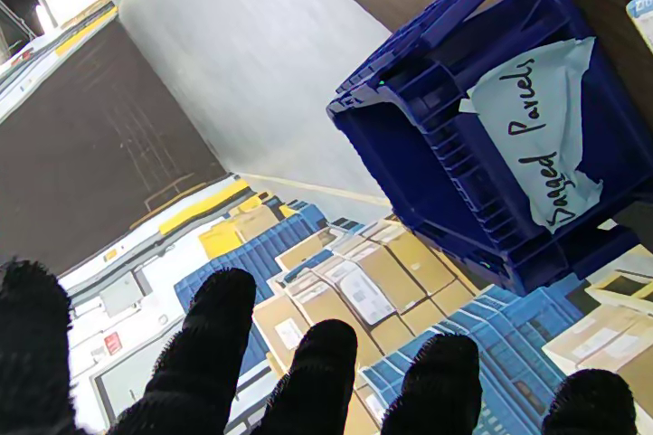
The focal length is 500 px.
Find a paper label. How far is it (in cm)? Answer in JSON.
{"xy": [601, 337], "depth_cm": 50.5}
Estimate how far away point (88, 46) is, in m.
0.984
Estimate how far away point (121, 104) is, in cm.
88.9
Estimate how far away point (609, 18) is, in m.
0.329
